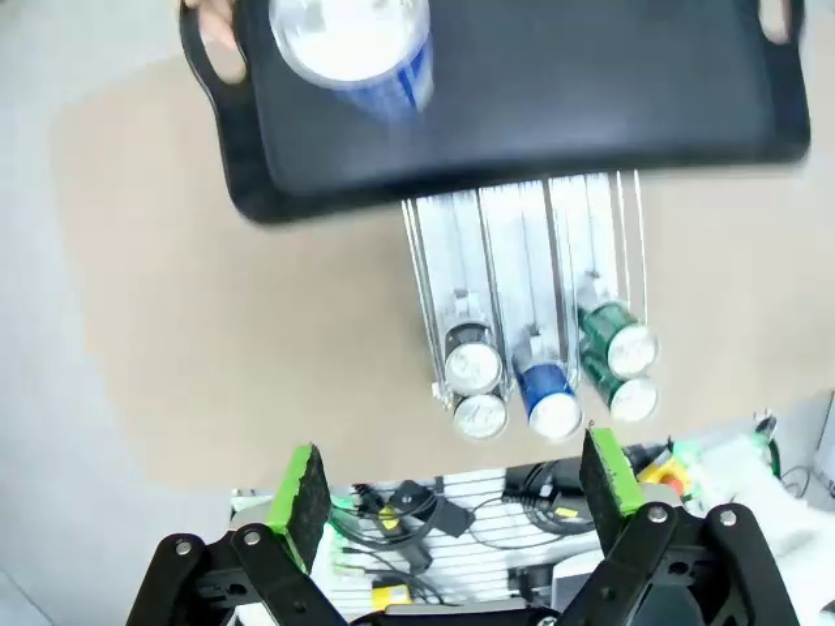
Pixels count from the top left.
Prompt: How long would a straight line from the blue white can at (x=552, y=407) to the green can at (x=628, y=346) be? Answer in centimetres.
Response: Estimated: 8.9 centimetres.

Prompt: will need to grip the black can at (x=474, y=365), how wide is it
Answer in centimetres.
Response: Best guess: 5.0 centimetres.

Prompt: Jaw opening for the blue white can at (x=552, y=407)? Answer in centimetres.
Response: Just about 4.7 centimetres.

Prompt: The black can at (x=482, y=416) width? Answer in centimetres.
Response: I'd put it at 5.0 centimetres.

